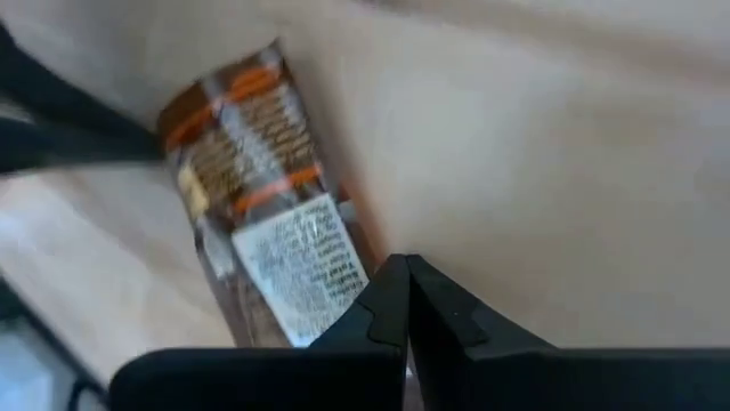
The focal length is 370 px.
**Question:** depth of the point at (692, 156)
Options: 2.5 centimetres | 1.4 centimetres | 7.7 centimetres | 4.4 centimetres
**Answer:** 7.7 centimetres

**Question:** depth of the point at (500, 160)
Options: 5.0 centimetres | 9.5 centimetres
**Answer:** 9.5 centimetres

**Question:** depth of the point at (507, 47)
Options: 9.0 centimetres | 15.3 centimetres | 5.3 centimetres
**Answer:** 9.0 centimetres

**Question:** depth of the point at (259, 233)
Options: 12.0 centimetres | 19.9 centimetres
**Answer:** 12.0 centimetres

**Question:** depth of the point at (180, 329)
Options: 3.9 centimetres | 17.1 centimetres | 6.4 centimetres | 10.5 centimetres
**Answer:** 17.1 centimetres

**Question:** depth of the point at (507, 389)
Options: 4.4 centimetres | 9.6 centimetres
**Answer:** 4.4 centimetres

